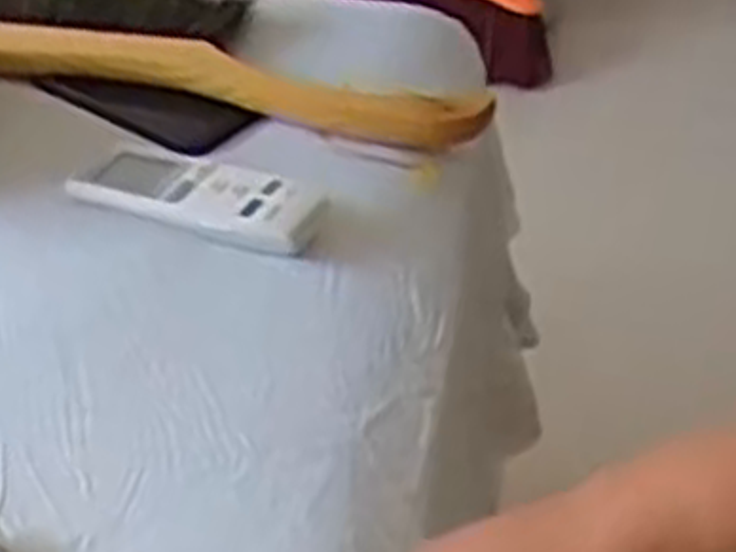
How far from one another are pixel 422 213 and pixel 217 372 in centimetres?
17.1

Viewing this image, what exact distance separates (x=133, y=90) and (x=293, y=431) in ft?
1.153

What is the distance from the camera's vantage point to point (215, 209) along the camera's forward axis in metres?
0.814

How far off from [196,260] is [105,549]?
0.208 m

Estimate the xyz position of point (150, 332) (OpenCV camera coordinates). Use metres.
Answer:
(-0.111, 0.029, 0.733)

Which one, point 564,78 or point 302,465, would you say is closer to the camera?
point 302,465

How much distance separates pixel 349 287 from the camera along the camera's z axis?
77.9 cm

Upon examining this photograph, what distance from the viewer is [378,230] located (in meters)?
0.816

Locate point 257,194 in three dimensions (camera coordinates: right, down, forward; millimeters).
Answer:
(-62, -46, 810)

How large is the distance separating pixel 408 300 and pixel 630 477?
1.152 feet

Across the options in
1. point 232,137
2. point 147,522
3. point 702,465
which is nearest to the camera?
point 702,465

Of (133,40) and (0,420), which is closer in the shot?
(0,420)

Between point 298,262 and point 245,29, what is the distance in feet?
1.070

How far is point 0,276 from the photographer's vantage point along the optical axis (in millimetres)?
778

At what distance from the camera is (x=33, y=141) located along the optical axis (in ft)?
2.945

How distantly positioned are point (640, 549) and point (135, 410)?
12.94 inches

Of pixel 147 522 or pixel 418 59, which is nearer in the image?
pixel 147 522

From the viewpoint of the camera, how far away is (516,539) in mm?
439

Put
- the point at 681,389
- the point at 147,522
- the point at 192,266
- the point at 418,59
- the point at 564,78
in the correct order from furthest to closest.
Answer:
the point at 564,78, the point at 681,389, the point at 418,59, the point at 192,266, the point at 147,522

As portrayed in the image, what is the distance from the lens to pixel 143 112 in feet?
3.149

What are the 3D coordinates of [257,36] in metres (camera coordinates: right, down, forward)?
(-0.083, -0.179, 1.081)

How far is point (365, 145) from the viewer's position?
0.887 meters

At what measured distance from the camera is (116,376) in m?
0.711
